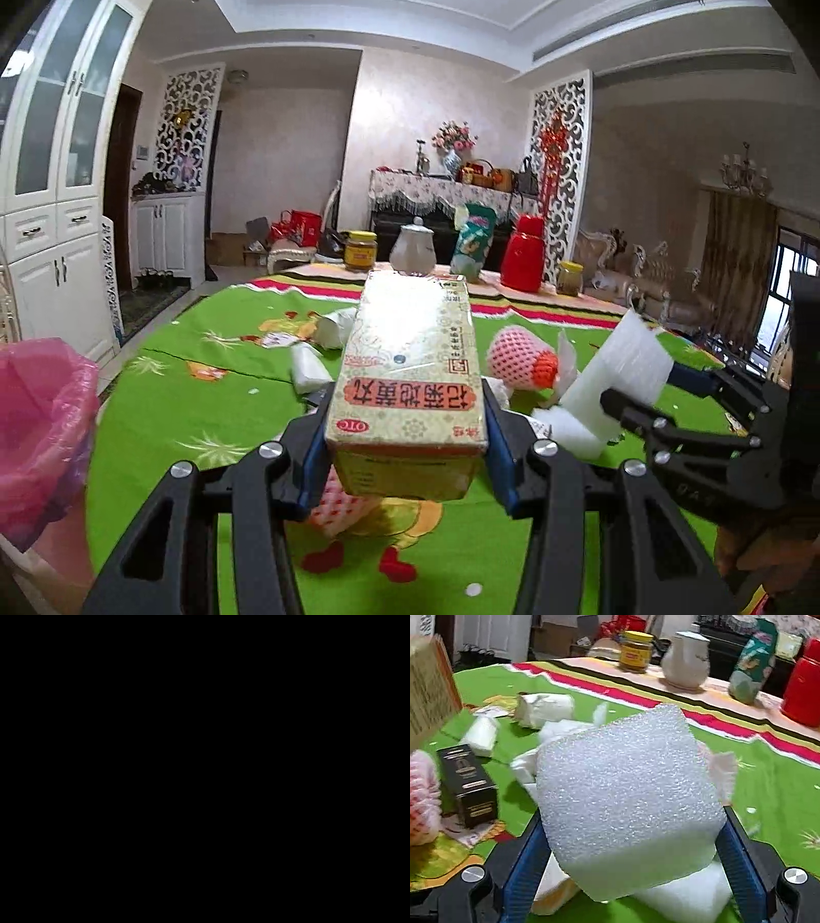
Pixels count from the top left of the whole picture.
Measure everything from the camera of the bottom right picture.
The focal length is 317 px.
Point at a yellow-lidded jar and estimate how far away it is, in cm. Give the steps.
Pixel: (636, 651)
Endpoints: (620, 650), (652, 652)
Size in the image = sqrt((652 - 620)**2 + (652 - 650)**2) = 32 px
Physical size ~ 9.0 cm
Distance = focal length * physical size / size in the image = 317 * 9.0 / 32 = 89.2 cm
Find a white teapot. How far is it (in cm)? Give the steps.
Pixel: (686, 666)
Endpoints: (663, 657), (709, 665)
Size in the image = sqrt((709 - 663)**2 + (665 - 657)**2) = 47 px
Physical size ~ 12.4 cm
Distance = focal length * physical size / size in the image = 317 * 12.4 / 47 = 83.6 cm
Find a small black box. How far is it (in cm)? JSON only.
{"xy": [468, 784], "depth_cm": 24.8}
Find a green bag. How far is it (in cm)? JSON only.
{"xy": [755, 668], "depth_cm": 78.5}
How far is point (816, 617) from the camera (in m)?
2.192
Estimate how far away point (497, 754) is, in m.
0.368
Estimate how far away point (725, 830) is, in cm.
9.8
